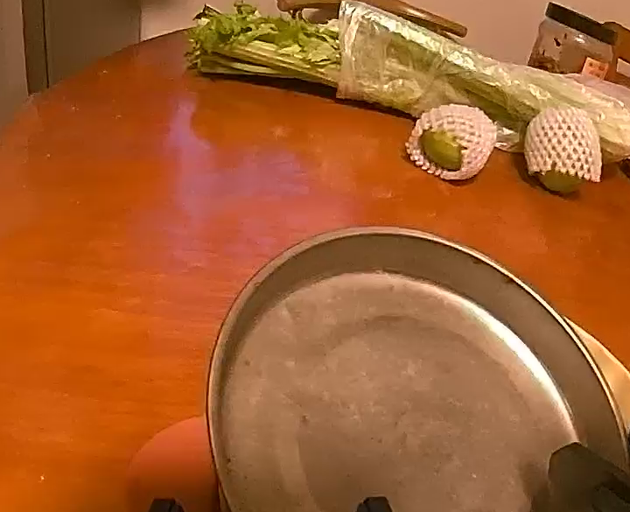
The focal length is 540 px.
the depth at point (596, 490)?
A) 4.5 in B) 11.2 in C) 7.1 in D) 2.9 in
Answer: A) 4.5 in
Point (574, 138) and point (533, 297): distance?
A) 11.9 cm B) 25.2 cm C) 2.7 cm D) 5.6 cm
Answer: B) 25.2 cm
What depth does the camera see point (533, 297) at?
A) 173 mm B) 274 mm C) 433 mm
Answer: A) 173 mm
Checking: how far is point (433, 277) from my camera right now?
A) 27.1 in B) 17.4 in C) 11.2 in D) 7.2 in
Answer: D) 7.2 in
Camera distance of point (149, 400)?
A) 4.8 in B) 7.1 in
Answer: B) 7.1 in
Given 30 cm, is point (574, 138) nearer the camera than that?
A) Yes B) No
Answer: B) No
